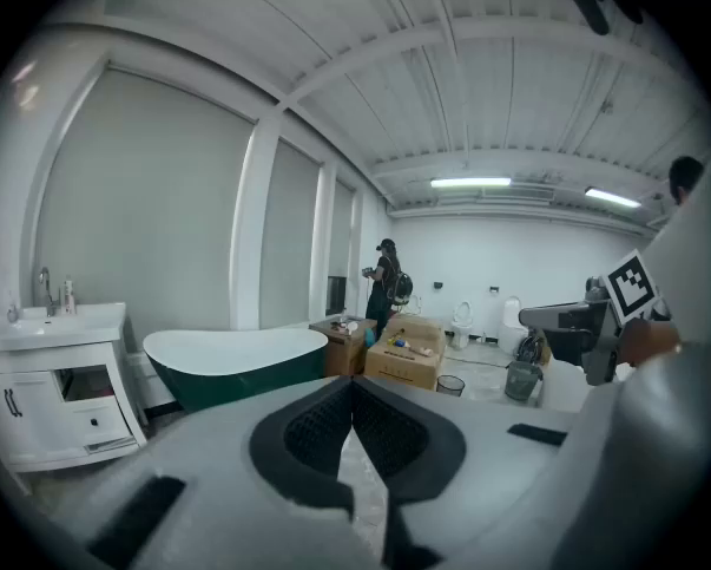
Find the depth of point column 504, row 213. Give it in feet. Digits only. Answer: 8.8
Relative to the camera, is point column 435, row 293 farther off than the bathtub @ column 234, row 356? Return a boolean. Answer: true
Guess how far the person @ column 384, row 286 is from the lens. Give it in feet. Digits only. Answer: 7.8
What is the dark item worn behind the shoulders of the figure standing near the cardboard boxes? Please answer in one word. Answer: Backpack
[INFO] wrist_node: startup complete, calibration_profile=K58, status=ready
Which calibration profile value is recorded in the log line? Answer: The value is K58.
From the viewpoint of this shot, is point column 434, row 231 under 30 ft away? Return a boolean. Answer: true
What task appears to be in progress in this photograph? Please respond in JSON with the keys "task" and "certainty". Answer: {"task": "unclear; a robot gripper is positioned in a room with bathroom fixtures and is not visibly holding anything", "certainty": "low"}
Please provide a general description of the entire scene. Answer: The photograph shows a white room with bathroom fixtures, including a sink vanity on the left, a green and white bathtub, and toilets near the far wall. Cardboard boxes stand near the centre, a person in a cap stands beside them, and another person is partly visible at the right edge. A gripper with dark fingers occupies the foreground.
